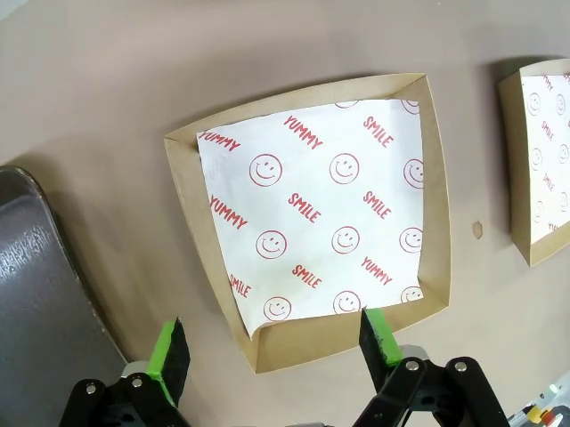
I want to know how far the empty paper-lined box at (435,177) is from the camera. Answer in inches. Number only.
6.4
How far does the point at (321,244) lie from the point of view of this shot in inches? Number only.
7.5
Does the point at (109,240) lie beyond 5in of the camera? Reply YES or NO.
YES
Could you figure out which of the point at (433,401) and the point at (228,53) is farther away?
point at (228,53)
From where this photo was taken, how far away is the point at (40,163) in inches? Number only.
6.1
Estimate how far from the lens the point at (399,161) is. Answer in inches. Number only.
7.0
Please tell me the depth of the point at (500,85) as seen from the camera. Answer in inches. Number only.
6.9
